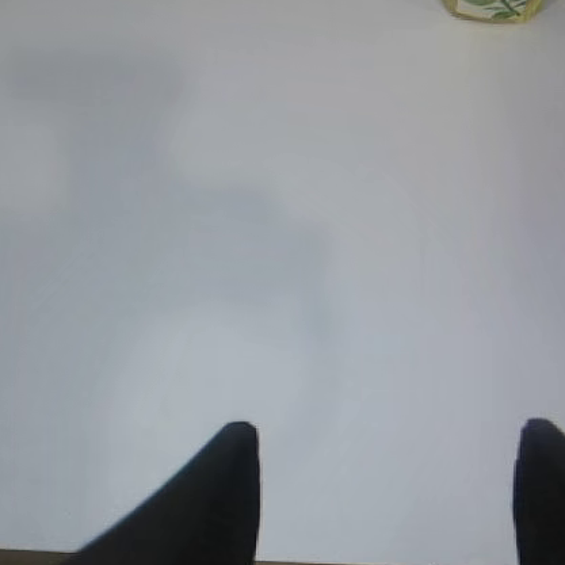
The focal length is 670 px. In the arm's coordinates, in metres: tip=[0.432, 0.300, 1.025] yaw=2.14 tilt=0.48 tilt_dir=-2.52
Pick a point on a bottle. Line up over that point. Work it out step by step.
Bottle: at (514, 11)
Where the gripper would land: (390, 397)
Error right in the image ~ 0.069 m
Error up in the image ~ 0.218 m
Image right, in the arm's axes = (cos(yaw), sin(yaw)) = (cos(2.14), sin(2.14)) = (-0.539, 0.842)
Image up, in the arm's axes = (-sin(yaw), cos(yaw)) = (-0.842, -0.539)
Move = error right * image right + error up * image up = 0.069 * (-0.539, 0.842) + 0.218 * (-0.842, -0.539) = (-0.221, -0.059) m
Target = tip + move = (0.432, 0.300) + (-0.221, -0.059) = (0.211, 0.241) m
Length of the move = sqrt((-0.221)**2 + (-0.059)**2) = 0.229 m
Lined up before the move (within 0.02 m)? 0.229 >= 0.02, so no
